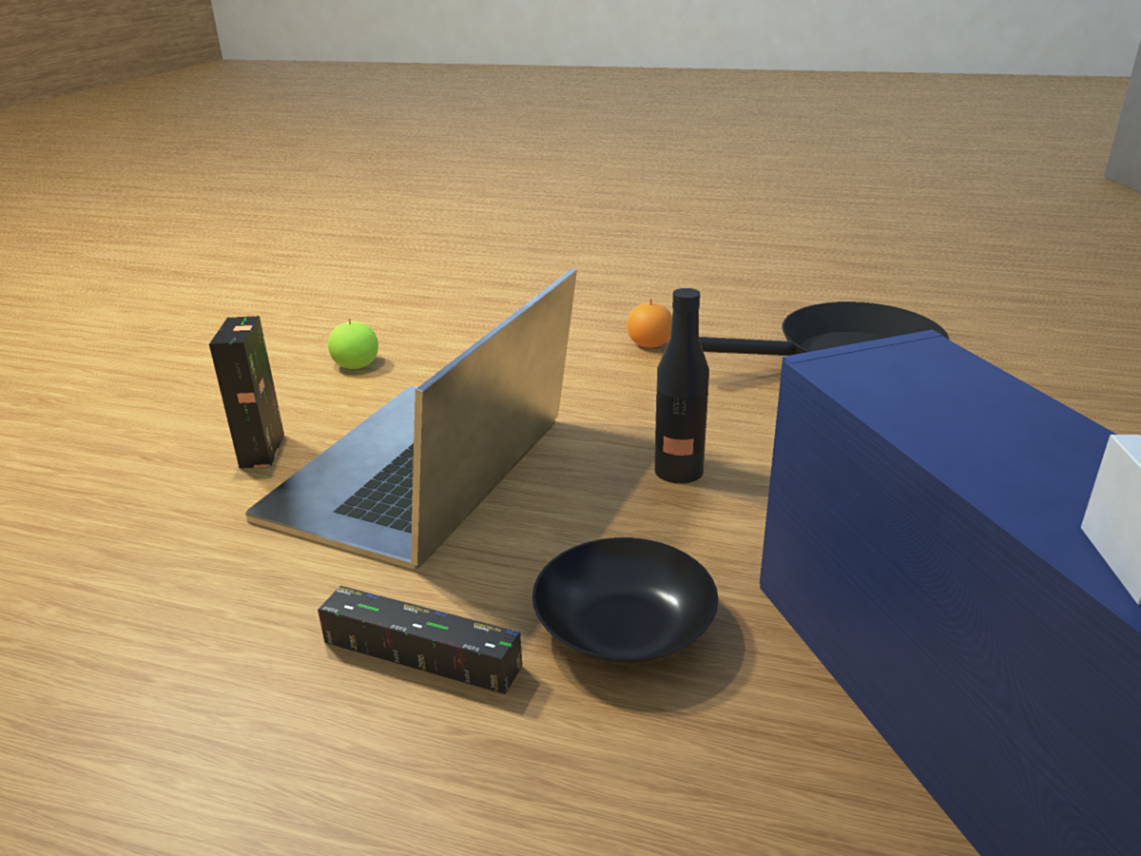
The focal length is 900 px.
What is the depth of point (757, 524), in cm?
99.9
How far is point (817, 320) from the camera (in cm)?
143.3
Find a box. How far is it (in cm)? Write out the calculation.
Position in the image: (422, 638)
Endpoints: (319, 608), (521, 665)
Size in pixels = √((521 - 319)² + (665 - 608)²) = 210 px
True size ≈ 19.6 cm
Distance = focal length · true size / size in pixels = 900 · 19.6 / 210 = 84.0 cm
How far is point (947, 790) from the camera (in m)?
0.667
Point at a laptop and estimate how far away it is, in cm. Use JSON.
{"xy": [451, 443], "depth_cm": 91.5}
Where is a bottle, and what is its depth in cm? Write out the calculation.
Position in the image: (682, 396)
Endpoints: (657, 384), (707, 387)
Size in pixels = √((707 - 657)² + (387 - 384)²) = 50 px
True size ≈ 5.7 cm
Distance = focal length · true size / size in pixels = 900 · 5.7 / 50 = 102.6 cm
